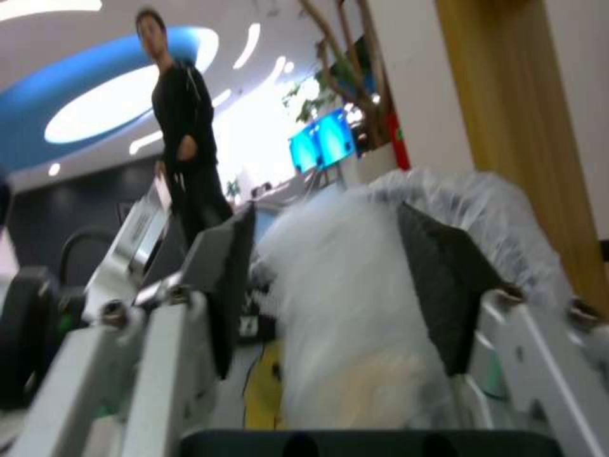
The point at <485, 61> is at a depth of 16.7 in.
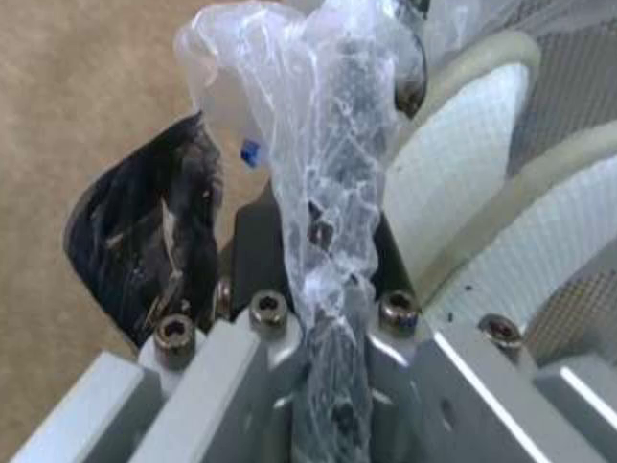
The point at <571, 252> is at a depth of 6.1 in.
